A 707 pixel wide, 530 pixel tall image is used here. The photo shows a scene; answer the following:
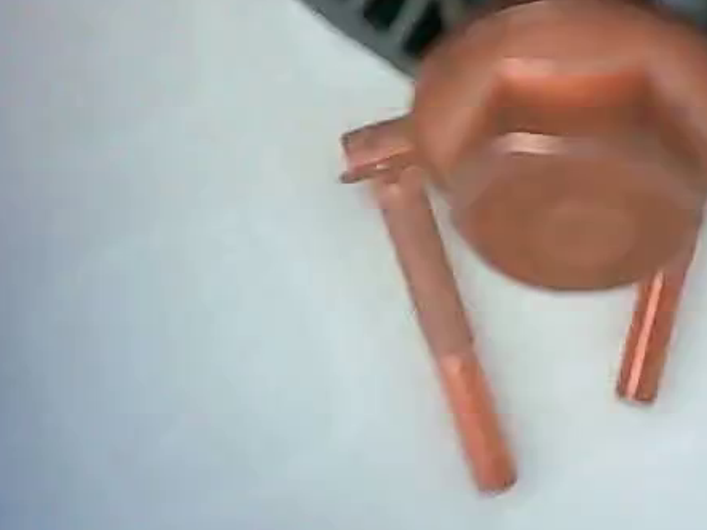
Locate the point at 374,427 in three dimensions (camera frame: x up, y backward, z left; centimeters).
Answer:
(-6.8, -30.5, -0.9)

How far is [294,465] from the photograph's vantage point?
31.2 cm

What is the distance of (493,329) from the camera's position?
0.296m

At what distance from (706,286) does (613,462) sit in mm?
79

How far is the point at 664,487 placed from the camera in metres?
0.279

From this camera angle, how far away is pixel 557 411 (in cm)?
28.9

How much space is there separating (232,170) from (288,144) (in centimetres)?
2.8

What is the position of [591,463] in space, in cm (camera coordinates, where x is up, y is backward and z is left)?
(-8.0, -28.6, -9.5)

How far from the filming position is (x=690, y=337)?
0.280 metres

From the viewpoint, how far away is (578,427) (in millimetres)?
287

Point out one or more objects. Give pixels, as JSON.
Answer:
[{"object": "copper bolt", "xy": [581, 139]}]

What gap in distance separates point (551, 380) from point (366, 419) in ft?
0.259

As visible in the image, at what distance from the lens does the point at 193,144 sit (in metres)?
0.327

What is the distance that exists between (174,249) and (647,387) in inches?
8.10

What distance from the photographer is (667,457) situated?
0.917ft
